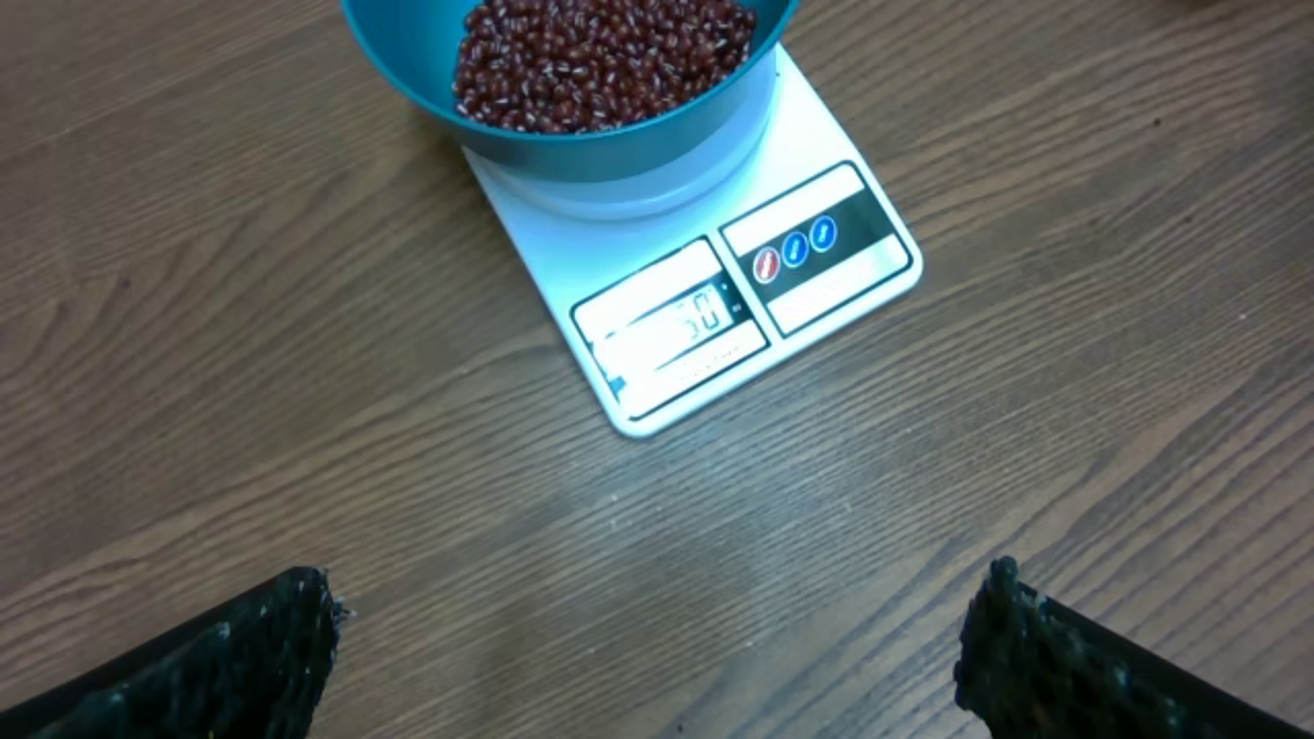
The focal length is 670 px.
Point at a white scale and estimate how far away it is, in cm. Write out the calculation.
Position in the image: (705, 263)
Endpoints: (545, 301), (847, 136)
Size in the image = √((847 - 545)² + (301 - 136)²) = 344 px
Actual size ≈ 15.2 cm
Distance from the camera = focal length · actual size / size in the image = 670 · 15.2 / 344 = 29.6 cm
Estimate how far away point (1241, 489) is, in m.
0.273
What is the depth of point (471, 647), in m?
0.270
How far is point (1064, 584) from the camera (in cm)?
26.7
